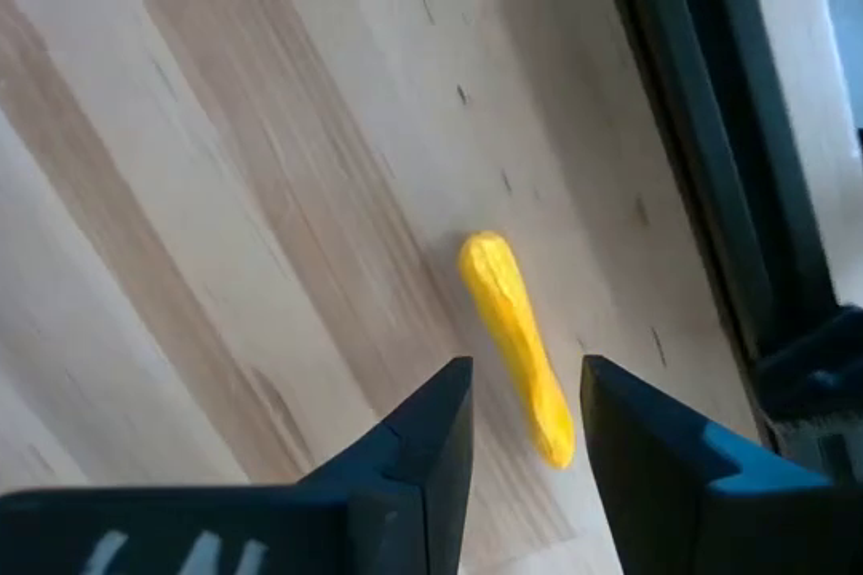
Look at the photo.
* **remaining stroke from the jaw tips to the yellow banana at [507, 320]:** 2.6 cm
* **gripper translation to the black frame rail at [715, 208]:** Right by 4.1 cm, up by 3.2 cm, forward by 1.8 cm
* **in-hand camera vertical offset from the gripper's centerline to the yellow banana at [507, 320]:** Up by 0.2 cm
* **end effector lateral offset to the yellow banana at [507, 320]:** Left by 0.5 cm
